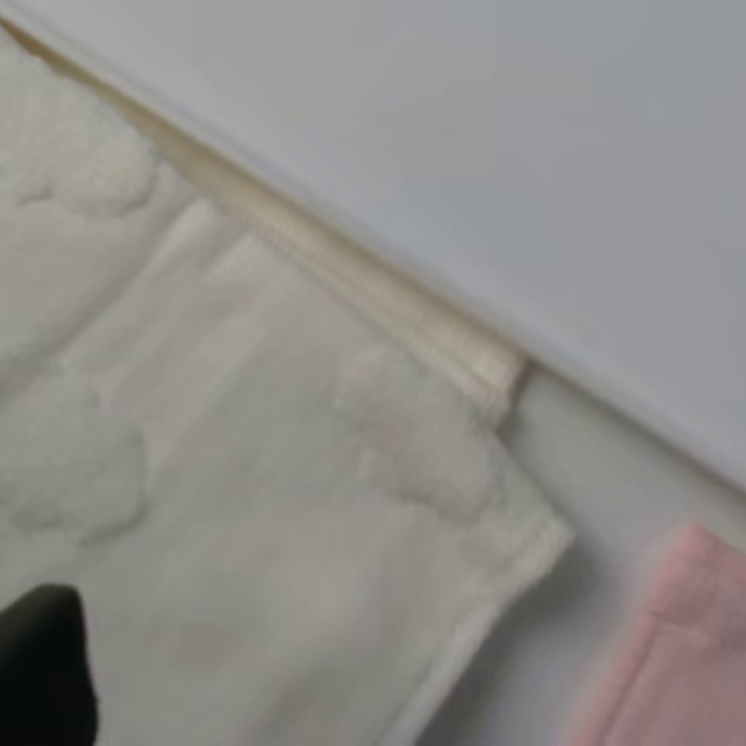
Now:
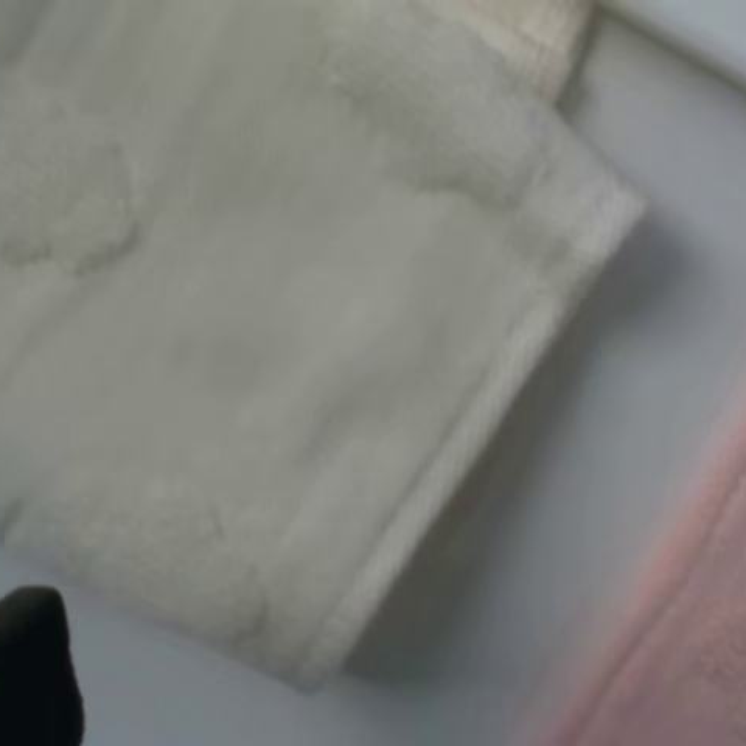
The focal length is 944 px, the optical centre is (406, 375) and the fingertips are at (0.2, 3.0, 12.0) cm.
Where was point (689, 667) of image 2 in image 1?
out of view
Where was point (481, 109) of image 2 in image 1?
[454, 444]
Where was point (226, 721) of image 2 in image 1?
out of view
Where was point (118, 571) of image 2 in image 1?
out of view
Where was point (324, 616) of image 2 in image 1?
out of view
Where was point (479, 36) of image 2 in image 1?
[449, 378]
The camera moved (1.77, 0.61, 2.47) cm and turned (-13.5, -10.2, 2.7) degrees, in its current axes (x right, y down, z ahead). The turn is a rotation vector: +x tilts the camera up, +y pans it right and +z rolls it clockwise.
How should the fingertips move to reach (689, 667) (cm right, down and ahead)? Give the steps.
Same point in image 1: out of view, so can't triangulate
Depth by eye: about 17.7 cm
Right of the camera = (x - centre x) * depth / focal length = (689 - 406) * 17.7 / 944 = 5.3 cm
Down from the camera = (y - centre y) * depth / focal length = (667 - 375) * 17.7 / 944 = 5.5 cm
Offset = (right, down, depth) - fingertips = (5.3, 5.5, 17.7) - (0.2, 3.0, 12.0) = (5.1, 2.5, 5.7) cm
Would closing now pinch that exact spot? no
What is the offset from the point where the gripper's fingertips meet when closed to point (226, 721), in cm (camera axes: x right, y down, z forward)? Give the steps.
Same point in image 1: out of view, so can't triangulate
Depth by eye: about 18.1 cm
Right of the camera = (x - centre x) * depth / focal length = (226 - 406) * 18.1 / 944 = -3.5 cm
Down from the camera = (y - centre y) * depth / focal length = (721 - 375) * 18.1 / 944 = 6.6 cm
Offset = (right, down, depth) - fingertips = (-3.5, 6.6, 18.1) - (0.2, 3.0, 12.0) = (-3.7, 3.6, 6.1) cm
Would closing now pinch that exact spot? no
